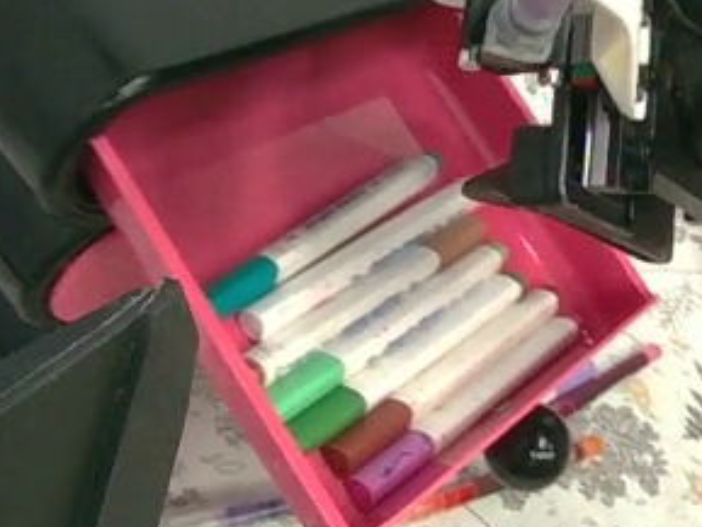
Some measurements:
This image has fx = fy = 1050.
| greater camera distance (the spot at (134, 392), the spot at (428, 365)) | The spot at (428, 365). |
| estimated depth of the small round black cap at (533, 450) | 354 mm. |
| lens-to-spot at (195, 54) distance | 322 mm. |
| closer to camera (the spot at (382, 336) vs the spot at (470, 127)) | The spot at (382, 336). |
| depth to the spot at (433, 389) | 363 mm. |
